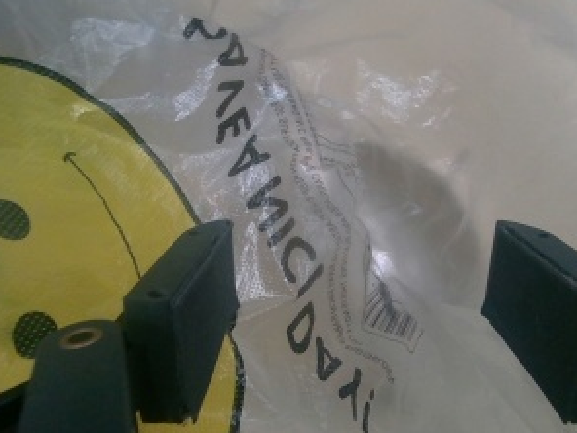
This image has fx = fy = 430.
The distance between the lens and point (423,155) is 238 millimetres.
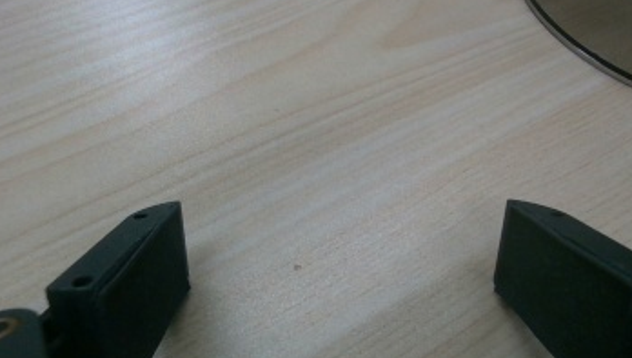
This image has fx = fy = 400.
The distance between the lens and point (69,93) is 137 millimetres.
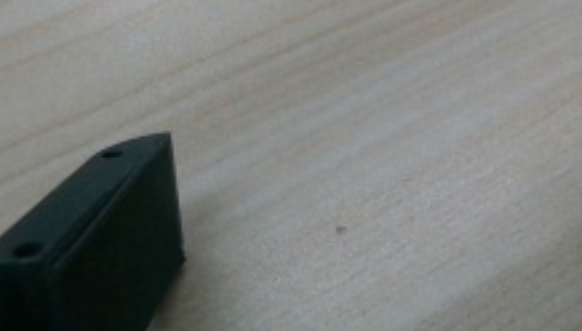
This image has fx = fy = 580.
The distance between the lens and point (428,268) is 104 millimetres.
